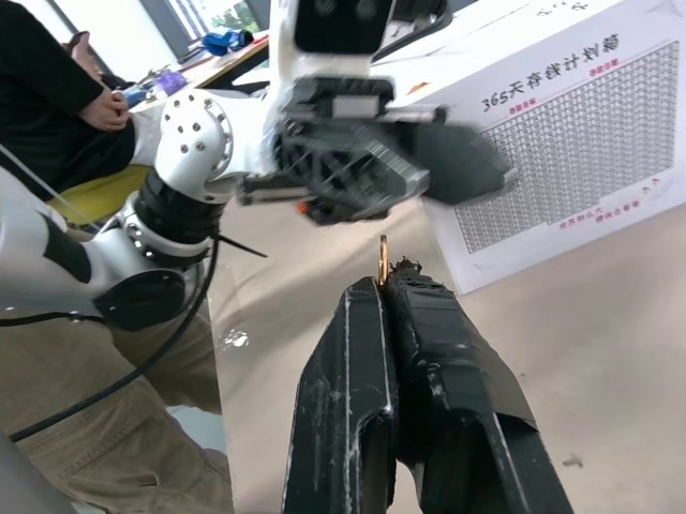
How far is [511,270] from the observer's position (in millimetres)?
280

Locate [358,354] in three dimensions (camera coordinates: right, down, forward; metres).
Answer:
(0.003, 0.015, 0.064)

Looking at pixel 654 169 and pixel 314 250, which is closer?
pixel 654 169

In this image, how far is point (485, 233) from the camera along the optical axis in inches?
10.29

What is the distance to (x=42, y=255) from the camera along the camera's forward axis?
252mm

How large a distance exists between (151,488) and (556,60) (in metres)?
0.66

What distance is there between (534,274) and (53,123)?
1.16 metres

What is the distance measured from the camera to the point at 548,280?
0.27 m

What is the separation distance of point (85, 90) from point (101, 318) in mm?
969

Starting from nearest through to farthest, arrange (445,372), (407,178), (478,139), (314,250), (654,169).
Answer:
(445,372) → (407,178) → (478,139) → (654,169) → (314,250)

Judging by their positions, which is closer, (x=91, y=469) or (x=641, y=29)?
(x=641, y=29)

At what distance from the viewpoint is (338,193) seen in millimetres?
145

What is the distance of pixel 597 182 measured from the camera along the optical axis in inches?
9.79

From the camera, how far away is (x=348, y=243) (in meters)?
0.39

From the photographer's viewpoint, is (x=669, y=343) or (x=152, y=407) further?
(x=152, y=407)

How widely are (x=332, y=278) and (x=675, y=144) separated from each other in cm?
24.6

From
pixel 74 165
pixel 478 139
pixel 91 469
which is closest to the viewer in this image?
pixel 478 139

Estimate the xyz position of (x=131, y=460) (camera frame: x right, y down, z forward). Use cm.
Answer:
(-26.7, 26.1, 54.0)

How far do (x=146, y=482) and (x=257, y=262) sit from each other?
1.214 feet

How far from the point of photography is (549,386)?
0.22 meters

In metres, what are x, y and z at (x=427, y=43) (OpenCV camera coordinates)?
(0.059, -0.142, 0.274)

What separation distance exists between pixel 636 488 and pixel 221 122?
0.27 meters

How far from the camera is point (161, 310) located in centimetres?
30.9
